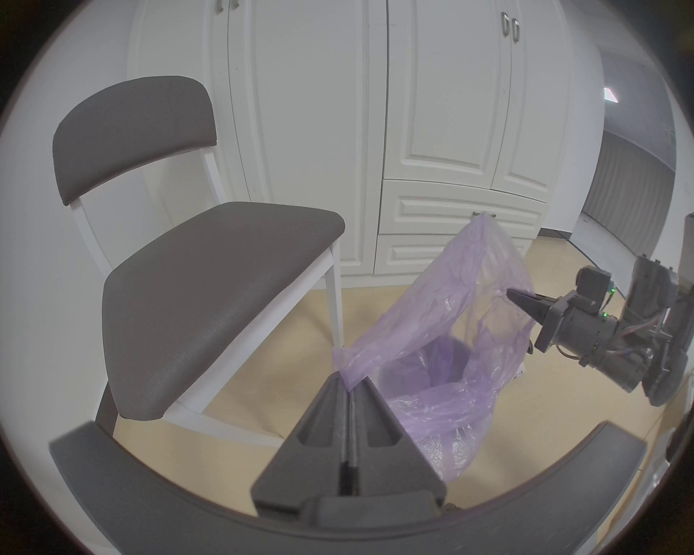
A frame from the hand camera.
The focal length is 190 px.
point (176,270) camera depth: 0.19 m
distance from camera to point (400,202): 0.55 m
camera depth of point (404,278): 0.78 m
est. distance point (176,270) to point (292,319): 0.51 m
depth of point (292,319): 0.68 m
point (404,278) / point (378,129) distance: 0.56 m
